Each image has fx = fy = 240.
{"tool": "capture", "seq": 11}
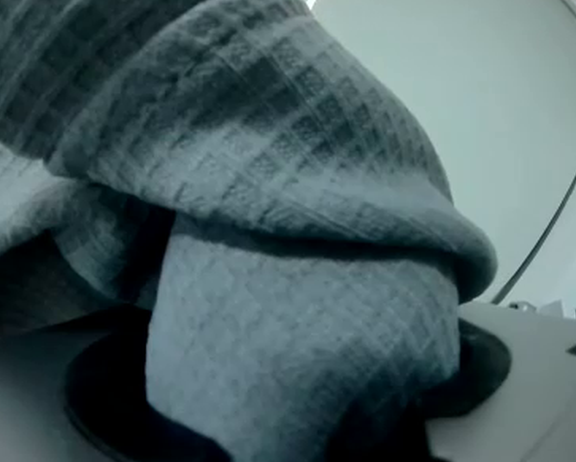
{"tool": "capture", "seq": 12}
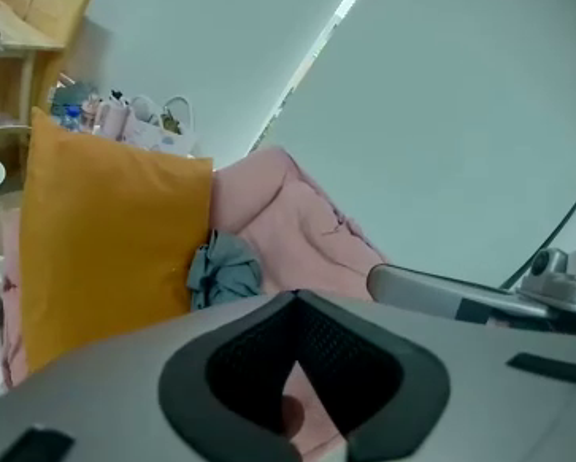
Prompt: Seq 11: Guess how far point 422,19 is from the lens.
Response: Approximately 0.661 m.

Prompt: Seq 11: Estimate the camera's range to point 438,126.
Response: Approximately 0.854 m.

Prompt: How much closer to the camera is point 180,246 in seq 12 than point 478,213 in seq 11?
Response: 0.567 m.

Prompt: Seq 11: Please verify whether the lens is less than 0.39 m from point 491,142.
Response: No.

